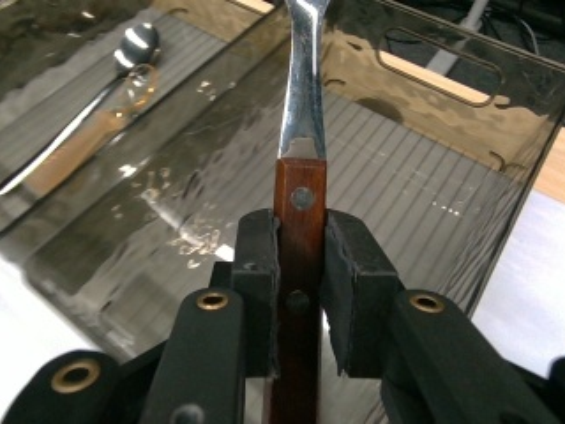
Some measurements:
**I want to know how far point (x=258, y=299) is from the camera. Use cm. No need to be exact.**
It's about 7 cm away.

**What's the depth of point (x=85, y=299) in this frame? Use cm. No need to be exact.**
Maybe 20 cm.

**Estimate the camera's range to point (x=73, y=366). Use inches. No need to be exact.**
That's 2 in.

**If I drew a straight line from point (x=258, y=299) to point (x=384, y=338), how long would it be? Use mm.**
It's about 24 mm.

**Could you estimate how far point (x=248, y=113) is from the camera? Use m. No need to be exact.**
The depth is 0.25 m.

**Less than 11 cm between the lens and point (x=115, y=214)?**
No.

